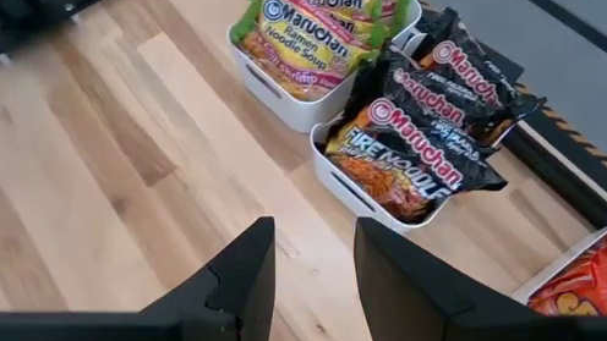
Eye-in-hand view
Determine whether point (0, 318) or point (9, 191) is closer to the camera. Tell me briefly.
Going with point (0, 318).
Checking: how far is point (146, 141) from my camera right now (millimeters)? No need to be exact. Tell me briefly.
Estimated at 463 mm.
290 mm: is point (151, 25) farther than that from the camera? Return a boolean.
True
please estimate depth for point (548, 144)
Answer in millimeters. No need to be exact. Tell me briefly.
It's 475 mm away.
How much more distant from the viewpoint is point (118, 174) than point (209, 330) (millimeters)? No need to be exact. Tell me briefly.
I'd say 400 mm.
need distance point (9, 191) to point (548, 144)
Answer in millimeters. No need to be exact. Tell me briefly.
Around 626 mm.
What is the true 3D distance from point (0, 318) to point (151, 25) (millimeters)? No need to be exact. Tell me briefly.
Roughly 574 mm.
